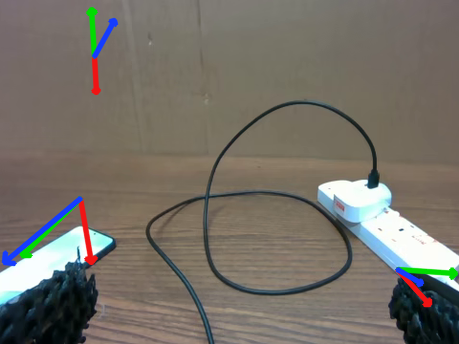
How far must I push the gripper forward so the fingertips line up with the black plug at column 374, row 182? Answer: 28.0 centimetres
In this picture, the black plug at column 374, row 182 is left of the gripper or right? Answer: Right
